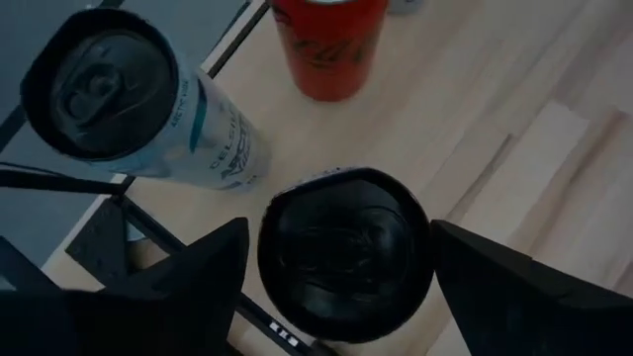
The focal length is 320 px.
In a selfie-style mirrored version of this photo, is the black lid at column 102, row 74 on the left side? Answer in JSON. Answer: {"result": "no"}
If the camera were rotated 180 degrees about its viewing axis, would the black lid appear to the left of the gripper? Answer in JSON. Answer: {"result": "no"}
